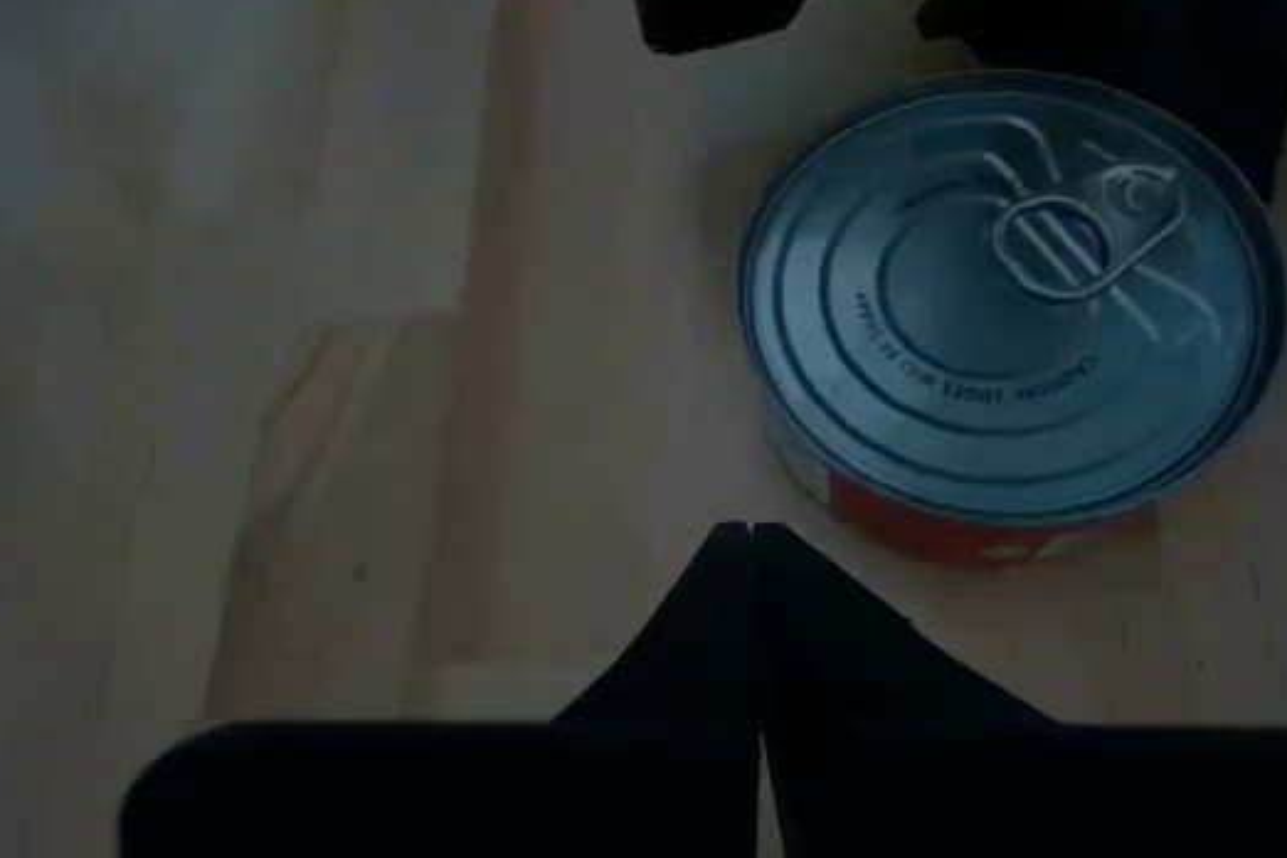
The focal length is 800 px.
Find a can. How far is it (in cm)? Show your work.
Location: (1017, 287)
Opposite edges: (902, 90), (1116, 518)
Size in pixels = sqrt((1116 - 902)^2 + (518 - 90)^2) = 479 px
Real size ≈ 8.2 cm
Depth = focal length * real size / size in pixels = 800 * 8.2 / 479 = 13.7 cm
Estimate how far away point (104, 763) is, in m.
0.16
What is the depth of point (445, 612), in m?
0.16
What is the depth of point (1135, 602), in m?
0.14
